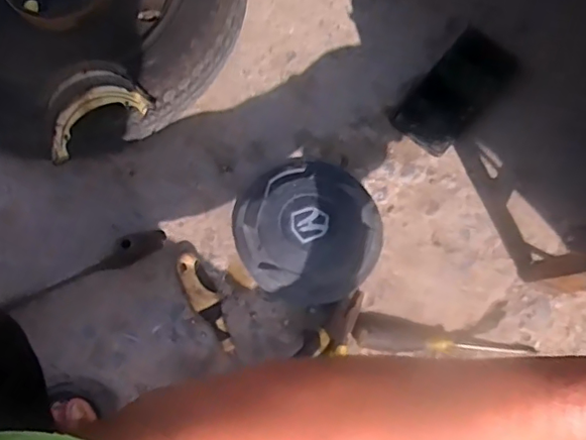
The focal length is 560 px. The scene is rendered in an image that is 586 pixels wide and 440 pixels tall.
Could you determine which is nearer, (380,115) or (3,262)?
(3,262)

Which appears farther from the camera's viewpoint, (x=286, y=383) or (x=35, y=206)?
(x=35, y=206)

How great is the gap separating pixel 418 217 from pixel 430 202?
0.025 meters

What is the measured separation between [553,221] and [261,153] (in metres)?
0.346

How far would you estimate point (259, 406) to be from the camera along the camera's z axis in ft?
0.860

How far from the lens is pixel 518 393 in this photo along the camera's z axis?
0.248 meters

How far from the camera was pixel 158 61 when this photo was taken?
2.003 ft

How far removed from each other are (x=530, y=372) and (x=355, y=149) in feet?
1.537

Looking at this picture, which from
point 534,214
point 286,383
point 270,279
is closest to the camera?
point 286,383

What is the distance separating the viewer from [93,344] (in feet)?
2.031

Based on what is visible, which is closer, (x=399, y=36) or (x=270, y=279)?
(x=270, y=279)

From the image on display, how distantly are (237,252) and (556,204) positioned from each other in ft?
1.225

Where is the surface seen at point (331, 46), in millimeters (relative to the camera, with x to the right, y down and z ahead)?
(46, -220, 719)

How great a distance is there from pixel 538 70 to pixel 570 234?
0.203 meters

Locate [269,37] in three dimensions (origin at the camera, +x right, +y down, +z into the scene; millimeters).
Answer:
(-32, -232, 713)

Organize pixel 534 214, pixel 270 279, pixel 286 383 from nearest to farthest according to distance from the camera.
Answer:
pixel 286 383 < pixel 270 279 < pixel 534 214

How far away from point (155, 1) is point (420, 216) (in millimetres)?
416

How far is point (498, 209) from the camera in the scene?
69.9cm

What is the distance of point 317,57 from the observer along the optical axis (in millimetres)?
715

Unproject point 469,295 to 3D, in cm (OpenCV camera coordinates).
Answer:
(19.5, 8.4, 66.1)

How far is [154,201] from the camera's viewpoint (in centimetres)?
65.9

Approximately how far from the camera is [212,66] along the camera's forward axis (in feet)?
2.096

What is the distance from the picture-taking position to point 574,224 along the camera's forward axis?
0.690m
